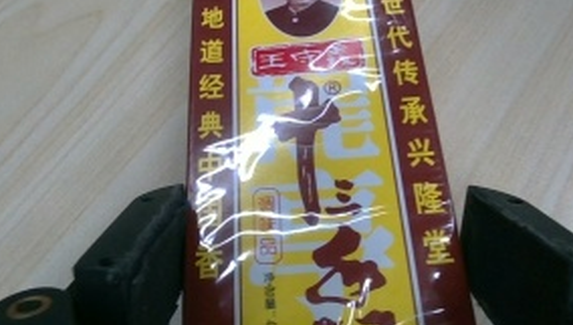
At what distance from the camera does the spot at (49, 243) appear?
From the lens, the spot at (49, 243) is about 4.8 inches away.
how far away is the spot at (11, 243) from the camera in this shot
Looking through the camera, the spot at (11, 243) is about 4.8 inches away.
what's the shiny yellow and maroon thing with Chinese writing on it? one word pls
Box
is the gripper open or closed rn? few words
Open, around the box
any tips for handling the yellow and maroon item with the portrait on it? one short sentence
Grip it gently by its sides so the packaging doesn't get crushed or slip.
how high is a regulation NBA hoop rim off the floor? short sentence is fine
The rim is 10 feet (about 3.05 m) above the floor.
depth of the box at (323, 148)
The photo places the box at (323, 148) at a depth of 3.9 inches.
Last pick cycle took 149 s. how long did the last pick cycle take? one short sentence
The last pick cycle took 149 s.
